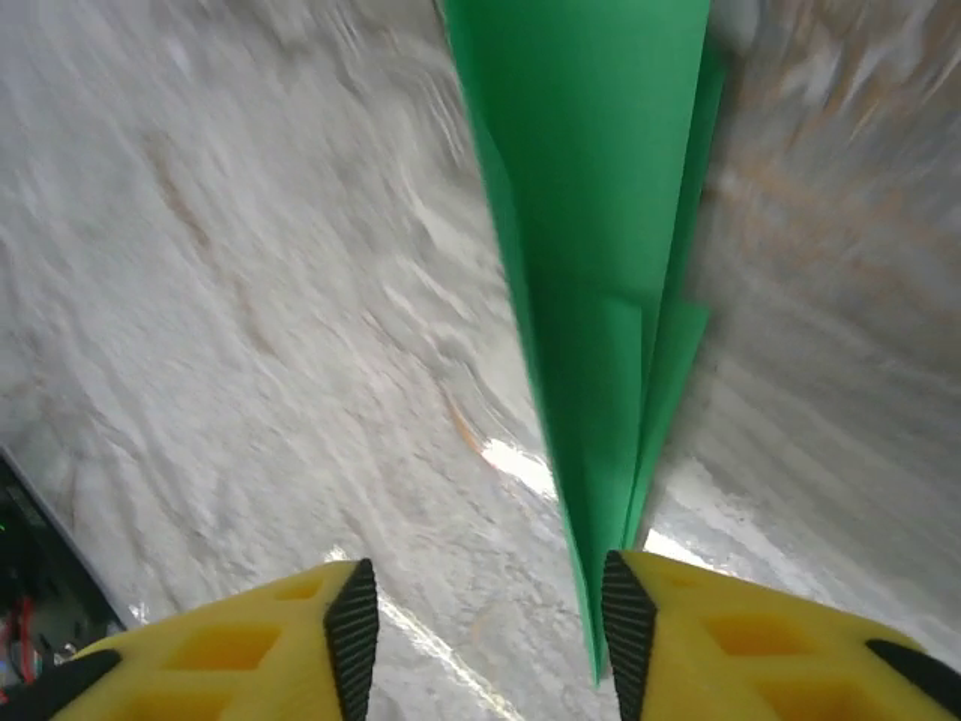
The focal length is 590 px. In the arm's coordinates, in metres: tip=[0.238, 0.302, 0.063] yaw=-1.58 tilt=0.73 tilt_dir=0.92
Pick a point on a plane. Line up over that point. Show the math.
Plane: at (601, 226)
Spot straight below the gripper: (616, 508)
Offset right in the image ~ -0.002 m
Offset up in the image ~ 0.064 m
Image right, in the arm's axes = (cos(yaw), sin(yaw)) = (cos(-1.58), sin(-1.58)) = (-0.009, -1.000)
Image up, in the arm's axes = (-sin(yaw), cos(yaw)) = (1.000, -0.009)
Move = offset right * image right + offset up * image up = -0.002 * (-0.009, -1.000) + 0.064 * (1.000, -0.009) = (0.064, 0.001) m
Target = tip + move = (0.238, 0.302) + (0.064, 0.001) = (0.302, 0.303) m
Distance to move = sqrt(0.064**2 + 0.001**2) = 0.064 m
Lined up before the move (within 0.02 m)? 0.064 >= 0.02, so no
